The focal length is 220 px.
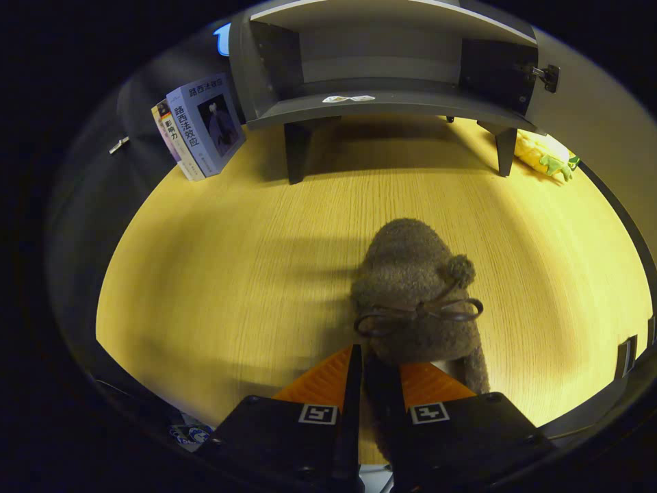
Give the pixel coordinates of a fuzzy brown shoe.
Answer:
[414, 291]

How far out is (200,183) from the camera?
0.391 m

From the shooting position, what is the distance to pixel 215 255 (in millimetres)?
265

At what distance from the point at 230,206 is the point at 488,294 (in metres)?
0.356

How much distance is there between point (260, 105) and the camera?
0.655 feet

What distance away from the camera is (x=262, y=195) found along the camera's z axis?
12.30 inches

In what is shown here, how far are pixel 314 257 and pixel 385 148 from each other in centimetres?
24.2

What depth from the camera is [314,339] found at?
0.181 m

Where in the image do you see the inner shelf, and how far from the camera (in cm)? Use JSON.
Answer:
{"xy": [376, 103], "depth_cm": 18.1}

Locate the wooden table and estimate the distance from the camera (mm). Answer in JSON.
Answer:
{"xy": [239, 261], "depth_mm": 250}

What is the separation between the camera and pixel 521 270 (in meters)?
0.169

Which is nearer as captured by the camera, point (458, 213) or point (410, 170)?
point (458, 213)

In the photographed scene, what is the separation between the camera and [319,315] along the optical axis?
0.637 feet

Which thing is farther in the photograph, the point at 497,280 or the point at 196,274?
the point at 196,274

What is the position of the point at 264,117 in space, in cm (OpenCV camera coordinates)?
(-7.9, -15.9, 20.0)

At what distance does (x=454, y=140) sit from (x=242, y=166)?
400 millimetres

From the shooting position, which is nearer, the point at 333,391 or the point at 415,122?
the point at 333,391

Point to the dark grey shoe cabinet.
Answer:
[383, 75]

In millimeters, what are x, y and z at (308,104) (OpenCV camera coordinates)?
(-32, -182, 205)

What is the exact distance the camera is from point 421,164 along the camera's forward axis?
289 mm

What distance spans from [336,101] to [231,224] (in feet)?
0.720
